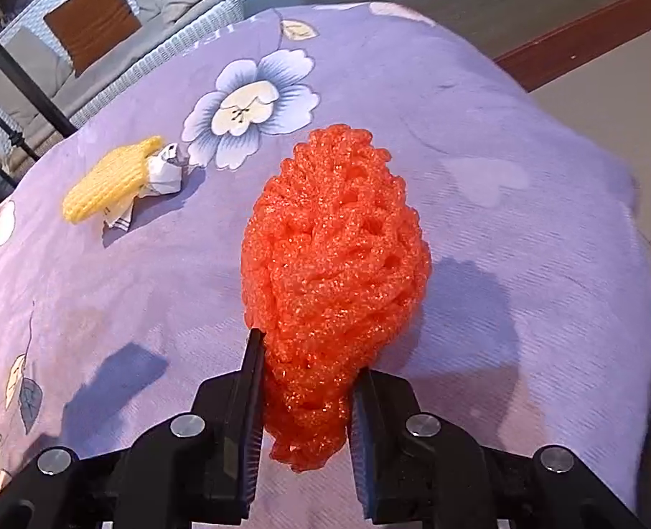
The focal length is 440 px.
the depth at the point at (9, 95)? Roughly is fine.
145cm
the depth at the point at (209, 471)? Roughly is fine.
7cm
the depth at the point at (353, 68)? Roughly is fine.
32cm
the depth at the point at (226, 138)? Roughly is fine.
35cm
